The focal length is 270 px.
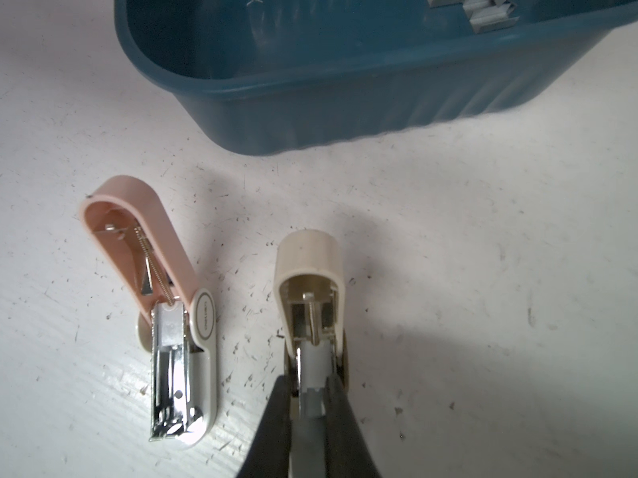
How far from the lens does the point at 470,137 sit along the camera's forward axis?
167 mm

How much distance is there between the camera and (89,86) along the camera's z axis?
0.181 metres

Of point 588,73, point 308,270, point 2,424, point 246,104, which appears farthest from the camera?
point 588,73

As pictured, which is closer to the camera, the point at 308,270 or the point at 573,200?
the point at 308,270

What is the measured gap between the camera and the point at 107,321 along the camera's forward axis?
141mm

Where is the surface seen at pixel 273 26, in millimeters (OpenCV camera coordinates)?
(-33, -142, 188)

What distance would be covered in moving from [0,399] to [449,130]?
11.16 inches

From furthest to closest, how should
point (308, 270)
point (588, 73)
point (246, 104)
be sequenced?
1. point (588, 73)
2. point (246, 104)
3. point (308, 270)

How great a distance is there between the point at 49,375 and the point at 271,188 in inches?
5.86

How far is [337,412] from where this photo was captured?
75 millimetres

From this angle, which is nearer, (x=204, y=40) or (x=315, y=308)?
(x=315, y=308)

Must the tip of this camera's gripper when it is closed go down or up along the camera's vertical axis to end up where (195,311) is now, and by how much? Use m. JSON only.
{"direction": "up", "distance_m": 0.019}

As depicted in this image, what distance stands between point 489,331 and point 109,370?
0.638ft

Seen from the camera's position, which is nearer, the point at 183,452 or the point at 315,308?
the point at 315,308

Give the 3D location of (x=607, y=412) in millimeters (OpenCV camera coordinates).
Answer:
(132, 75, 131)

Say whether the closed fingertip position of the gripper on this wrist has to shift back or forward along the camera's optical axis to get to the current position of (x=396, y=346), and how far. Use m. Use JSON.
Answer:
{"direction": "forward", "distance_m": 0.043}

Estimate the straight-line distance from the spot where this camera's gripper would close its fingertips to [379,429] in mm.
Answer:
59

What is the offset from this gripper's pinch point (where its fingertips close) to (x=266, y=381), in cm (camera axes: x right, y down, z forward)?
(-2.1, 1.7, 3.9)

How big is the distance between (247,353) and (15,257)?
0.149 metres

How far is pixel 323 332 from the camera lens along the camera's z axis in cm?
11.0

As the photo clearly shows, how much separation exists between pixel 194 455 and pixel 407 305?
0.124 m

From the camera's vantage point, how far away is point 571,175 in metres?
0.160

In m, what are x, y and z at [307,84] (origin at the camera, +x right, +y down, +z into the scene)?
(-0.005, -0.055, 0.101)

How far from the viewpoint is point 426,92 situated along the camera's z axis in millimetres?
126

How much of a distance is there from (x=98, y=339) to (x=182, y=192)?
86 mm

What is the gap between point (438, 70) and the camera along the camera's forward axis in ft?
0.366

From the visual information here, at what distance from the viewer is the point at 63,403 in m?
0.131
